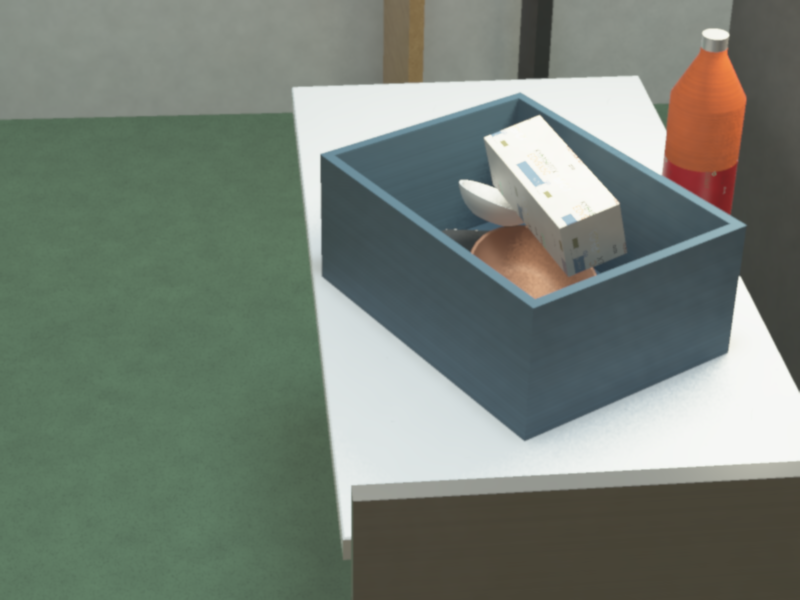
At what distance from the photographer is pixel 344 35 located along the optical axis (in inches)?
166.65

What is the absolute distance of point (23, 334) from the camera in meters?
3.477

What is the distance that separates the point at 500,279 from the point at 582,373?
14.4cm

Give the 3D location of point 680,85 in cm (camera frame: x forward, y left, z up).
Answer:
(199.6, -32.7, 25.0)

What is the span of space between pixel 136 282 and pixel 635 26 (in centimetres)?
146.5

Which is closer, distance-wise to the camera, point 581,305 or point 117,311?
point 581,305

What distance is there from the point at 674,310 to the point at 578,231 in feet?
0.452

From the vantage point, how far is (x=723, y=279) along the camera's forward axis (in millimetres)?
1902

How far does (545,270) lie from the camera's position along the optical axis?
6.754 feet

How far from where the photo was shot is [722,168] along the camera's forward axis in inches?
79.43

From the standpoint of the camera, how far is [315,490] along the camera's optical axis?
120.85 inches

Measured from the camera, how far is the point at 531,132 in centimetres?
199.6

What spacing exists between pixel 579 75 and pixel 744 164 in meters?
1.847

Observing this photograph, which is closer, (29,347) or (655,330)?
(655,330)

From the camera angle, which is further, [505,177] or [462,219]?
[462,219]

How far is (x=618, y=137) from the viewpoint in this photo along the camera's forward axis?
7.952 feet

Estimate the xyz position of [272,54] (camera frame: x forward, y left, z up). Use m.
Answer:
(4.245, 0.316, 0.609)

